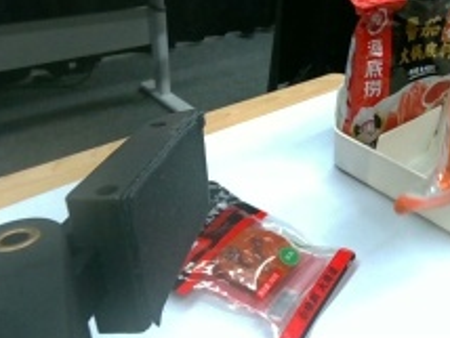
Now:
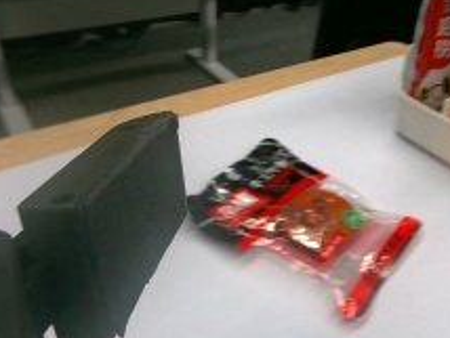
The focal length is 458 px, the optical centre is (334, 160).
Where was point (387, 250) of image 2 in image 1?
[322, 284]
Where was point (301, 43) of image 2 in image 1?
[257, 69]
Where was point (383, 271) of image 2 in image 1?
[318, 305]
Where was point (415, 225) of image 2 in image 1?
[348, 257]
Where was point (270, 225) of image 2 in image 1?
[208, 268]
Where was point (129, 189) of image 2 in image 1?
on the gripper
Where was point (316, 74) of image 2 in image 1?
[260, 111]
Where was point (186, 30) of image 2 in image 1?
[139, 61]
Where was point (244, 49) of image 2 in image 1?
[200, 78]
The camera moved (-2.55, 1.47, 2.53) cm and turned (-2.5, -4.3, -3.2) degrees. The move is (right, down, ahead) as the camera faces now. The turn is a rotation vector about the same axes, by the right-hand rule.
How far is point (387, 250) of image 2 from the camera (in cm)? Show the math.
In image 1: (322, 284)
Lens distortion: small
With the camera's turn undone = (322, 284) rotated by (2.5, 4.3, 3.2) degrees = (350, 263)
Shift in x = 350 - 387 = -37 px
Pixels from centre = 350 - 334 = 16 px
Depth = (focal length · move right - pixels from centre · move ahead) / shift = (458 · (-2.55) - 16 · 2.53) / (-37) = (-1167.9 - 40.48) / (-37) = -1208.38 / (-37) = 32.7 cm
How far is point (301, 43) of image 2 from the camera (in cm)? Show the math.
In image 1: (257, 69)
Lens distortion: small
With the camera's turn undone = (257, 69) rotated by (2.5, 4.3, 3.2) degrees = (297, 46)
Shift in x = 297 - 301 = -4 px, too small to triangulate
Depth by eye ≈ 232.7 cm
